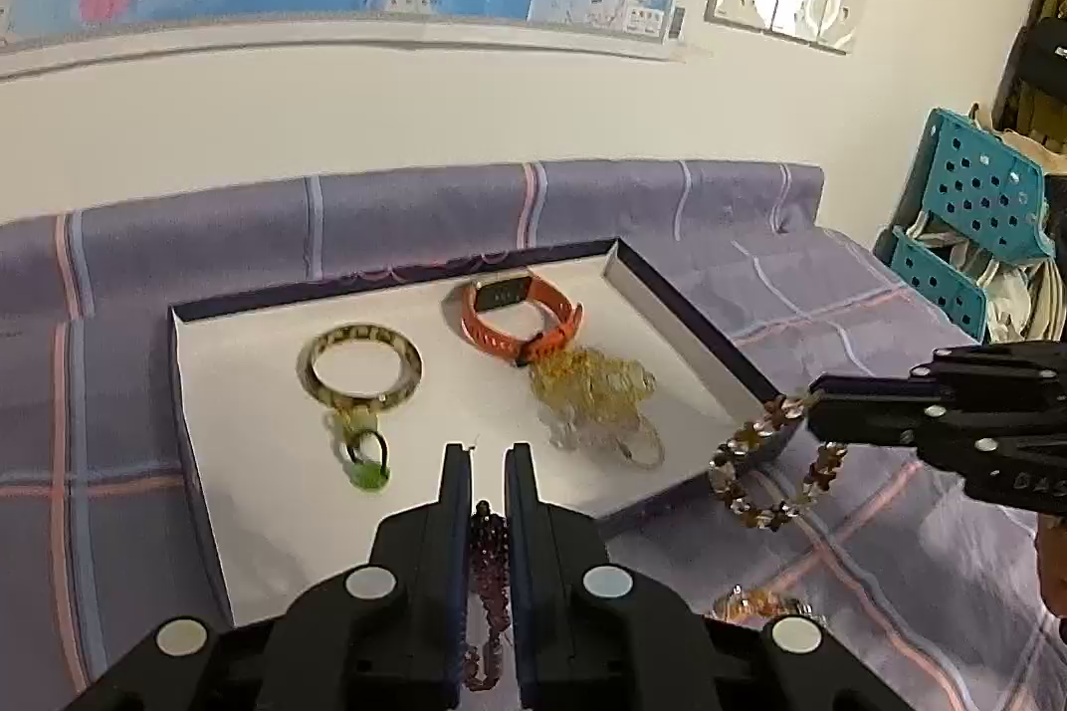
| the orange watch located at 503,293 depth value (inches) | 14.8 |
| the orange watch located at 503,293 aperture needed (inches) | 2.7 |
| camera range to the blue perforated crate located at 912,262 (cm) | 82.8 |
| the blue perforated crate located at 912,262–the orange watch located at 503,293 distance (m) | 0.836 |
